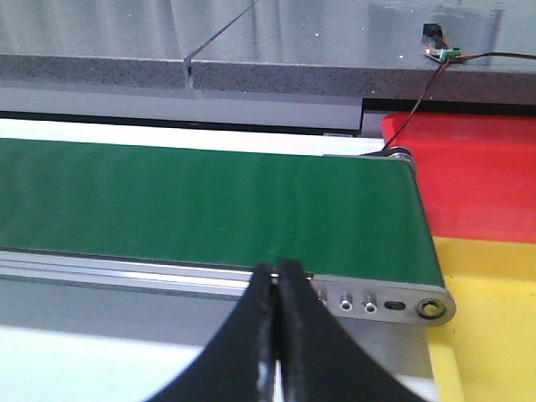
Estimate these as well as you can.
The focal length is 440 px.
With the gripper as reference, the red tray at (493,178) sits to the right.
Relative to my fingers, the yellow tray at (503,321) is on my right.
Compared with the fingertips, the green conveyor belt at (196,208) sits off to the side by six centimetres left.
The camera sees the green conveyor belt at (196,208) at a depth of thirty-two centimetres.
Looking through the camera, the yellow tray at (503,321) is about thirty-one centimetres away.
